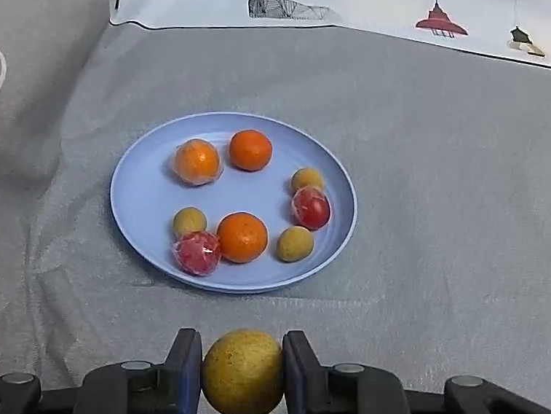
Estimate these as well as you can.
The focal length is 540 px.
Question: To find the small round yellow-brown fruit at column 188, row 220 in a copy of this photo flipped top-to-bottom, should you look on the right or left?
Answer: left

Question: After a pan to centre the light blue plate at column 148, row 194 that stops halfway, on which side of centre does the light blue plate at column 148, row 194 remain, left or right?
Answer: left

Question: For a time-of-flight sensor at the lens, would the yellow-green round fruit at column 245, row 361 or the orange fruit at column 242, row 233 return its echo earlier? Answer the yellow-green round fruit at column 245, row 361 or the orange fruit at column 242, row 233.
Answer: the yellow-green round fruit

